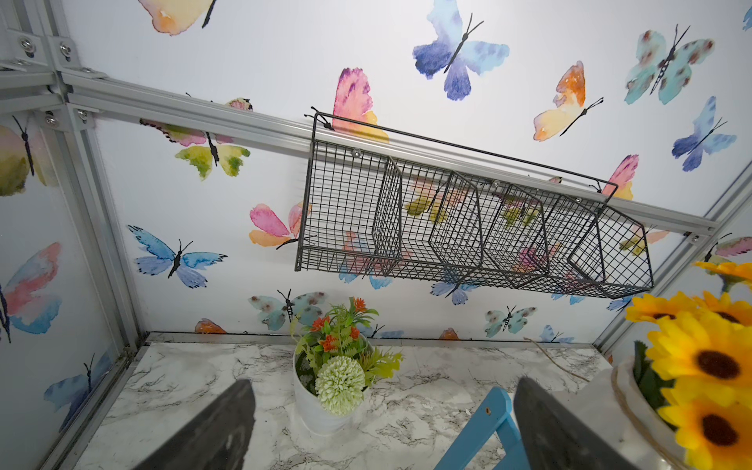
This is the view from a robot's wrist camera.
> Do you disagree or agree: the gripper isn't to the left of the pale pompom bloom in the wrist camera image.
1) disagree 2) agree
2) agree
> From the wrist camera's view, on which side of the gripper, right or left, could another object sit while sharing the pale pompom bloom's side?
1) right 2) left
2) left
> Which thirds line could the sunflower pot at <609, 405> reach without crossing the centre of the frame: left or right?
1) left 2) right
2) right
> To set a sponge in the same half of the image as the part of the sunflower pot at <609, 405>, should the robot put it in the right or left half?
1) left 2) right
2) right
